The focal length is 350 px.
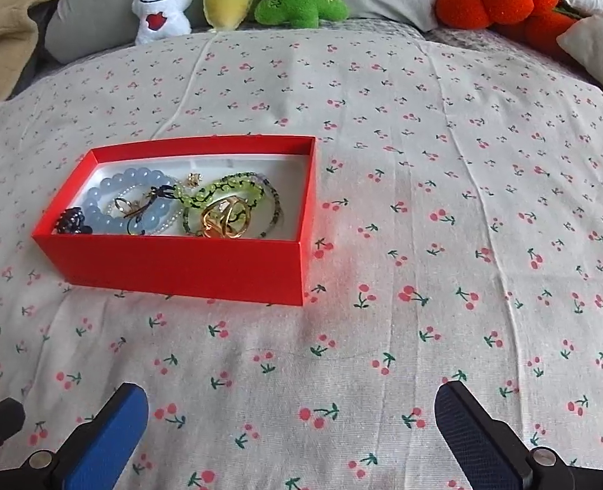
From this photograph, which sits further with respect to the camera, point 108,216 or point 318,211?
point 318,211

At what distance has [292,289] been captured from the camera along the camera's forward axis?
0.607 feet

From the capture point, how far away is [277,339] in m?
0.18

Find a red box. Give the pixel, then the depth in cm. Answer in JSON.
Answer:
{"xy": [178, 274], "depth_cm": 18.5}

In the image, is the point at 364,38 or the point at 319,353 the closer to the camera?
the point at 319,353

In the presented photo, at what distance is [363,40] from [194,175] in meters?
0.33

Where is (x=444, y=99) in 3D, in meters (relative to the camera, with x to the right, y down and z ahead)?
(0.160, -0.167, 0.341)

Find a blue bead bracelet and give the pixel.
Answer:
(105, 217)

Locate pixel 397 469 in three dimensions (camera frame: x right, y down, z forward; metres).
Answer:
(0.045, 0.102, 0.130)

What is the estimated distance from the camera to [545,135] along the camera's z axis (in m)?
0.31

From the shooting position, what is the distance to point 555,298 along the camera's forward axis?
0.605 feet

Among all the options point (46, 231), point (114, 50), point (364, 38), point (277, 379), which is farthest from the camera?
point (114, 50)

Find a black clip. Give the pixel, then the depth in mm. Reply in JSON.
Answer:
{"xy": [72, 223], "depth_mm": 186}

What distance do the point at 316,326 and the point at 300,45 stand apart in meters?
0.36

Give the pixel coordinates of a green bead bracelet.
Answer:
[229,187]

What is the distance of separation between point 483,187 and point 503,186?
1.03 inches

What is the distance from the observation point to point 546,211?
23.9cm

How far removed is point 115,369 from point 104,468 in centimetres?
12.1

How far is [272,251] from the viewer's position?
6.37 inches

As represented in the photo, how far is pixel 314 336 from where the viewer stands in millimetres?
179

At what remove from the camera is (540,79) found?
13.61 inches
